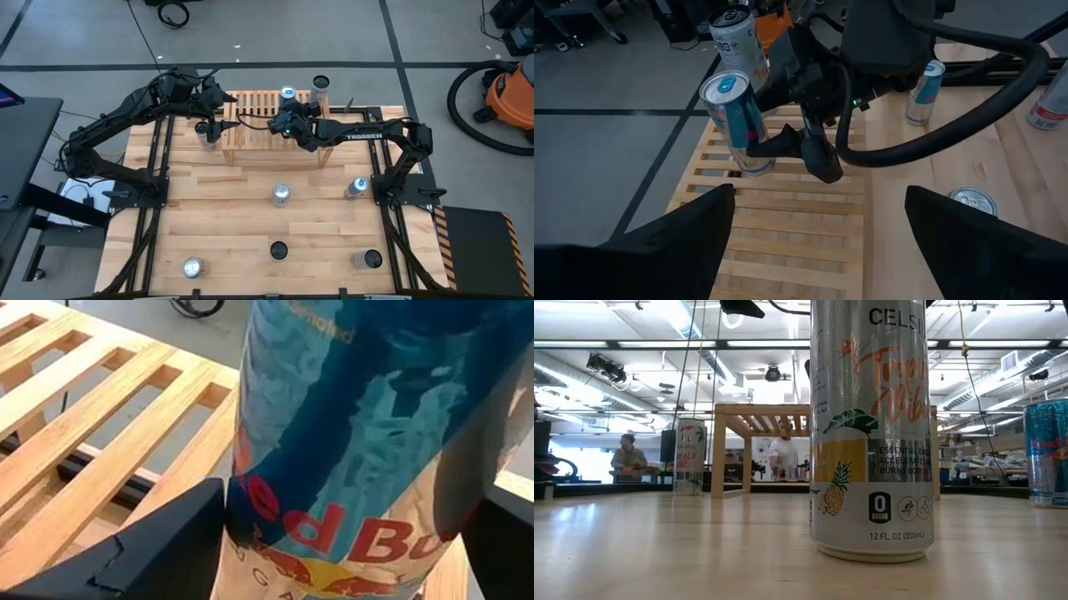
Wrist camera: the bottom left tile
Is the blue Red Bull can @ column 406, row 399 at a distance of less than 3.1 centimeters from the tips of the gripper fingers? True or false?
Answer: false
